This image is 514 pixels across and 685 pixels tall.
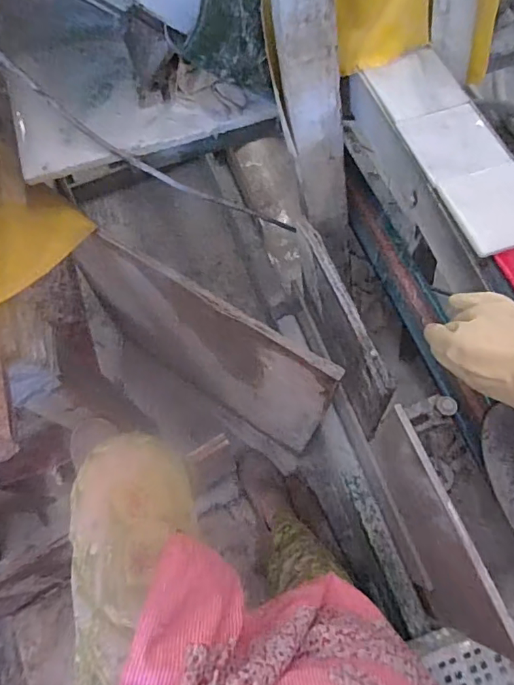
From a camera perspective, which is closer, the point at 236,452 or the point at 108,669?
the point at 108,669

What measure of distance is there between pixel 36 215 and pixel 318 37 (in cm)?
47.8

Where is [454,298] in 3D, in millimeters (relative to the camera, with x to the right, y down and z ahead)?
(216, -50, 543)

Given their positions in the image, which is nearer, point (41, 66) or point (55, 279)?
point (41, 66)

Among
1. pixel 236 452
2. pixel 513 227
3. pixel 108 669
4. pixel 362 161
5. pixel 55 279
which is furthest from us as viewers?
pixel 236 452

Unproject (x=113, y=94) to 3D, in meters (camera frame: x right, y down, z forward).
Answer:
(-0.223, -0.385, 0.724)

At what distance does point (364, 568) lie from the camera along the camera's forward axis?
1091 millimetres

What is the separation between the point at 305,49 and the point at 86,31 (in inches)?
14.98

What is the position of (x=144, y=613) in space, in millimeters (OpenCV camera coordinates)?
(-87, 206, 386)

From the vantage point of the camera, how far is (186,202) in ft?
4.640

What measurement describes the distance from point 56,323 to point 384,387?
0.709m

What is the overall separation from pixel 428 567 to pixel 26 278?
2.494ft

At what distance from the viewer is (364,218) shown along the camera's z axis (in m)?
0.852

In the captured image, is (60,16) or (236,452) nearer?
(60,16)

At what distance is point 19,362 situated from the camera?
1.702 ft

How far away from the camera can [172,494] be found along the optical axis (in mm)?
417

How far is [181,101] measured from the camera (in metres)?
0.684

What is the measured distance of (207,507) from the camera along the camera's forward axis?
114.6 cm

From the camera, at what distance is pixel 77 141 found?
0.669 meters

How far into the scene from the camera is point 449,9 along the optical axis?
61.3 centimetres

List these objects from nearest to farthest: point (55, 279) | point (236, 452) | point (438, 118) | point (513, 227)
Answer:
point (513, 227) < point (438, 118) < point (55, 279) < point (236, 452)

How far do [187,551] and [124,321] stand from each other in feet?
2.692

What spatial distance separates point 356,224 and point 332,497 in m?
0.637
